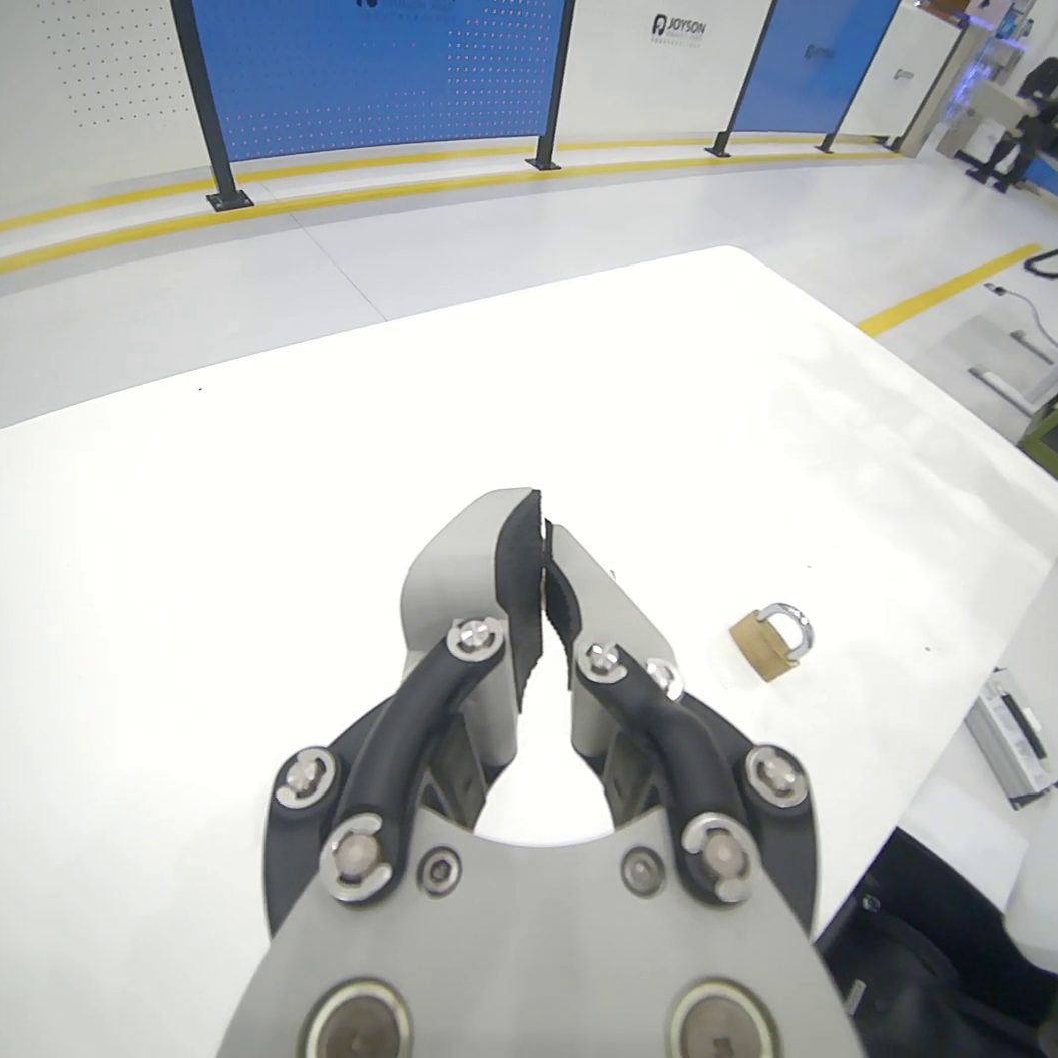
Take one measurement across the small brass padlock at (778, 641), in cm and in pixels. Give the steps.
True size ≈ 4.4 cm
Endpoints: (755, 610), (796, 665)
Size in the image = √((796 - 755)² + (665 - 610)²) = 69 px
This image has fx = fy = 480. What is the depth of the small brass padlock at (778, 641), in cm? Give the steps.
Depth = focal length × true size / size in the image = 480 × 4.4 / 69 = 30.6 cm
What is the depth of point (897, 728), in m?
0.334
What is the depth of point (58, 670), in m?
0.261
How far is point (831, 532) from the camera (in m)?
0.431
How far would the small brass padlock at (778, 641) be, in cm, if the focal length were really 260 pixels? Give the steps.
Depth = focal length × true size / size in the image = 260 × 4.4 / 69 = 16.6 cm
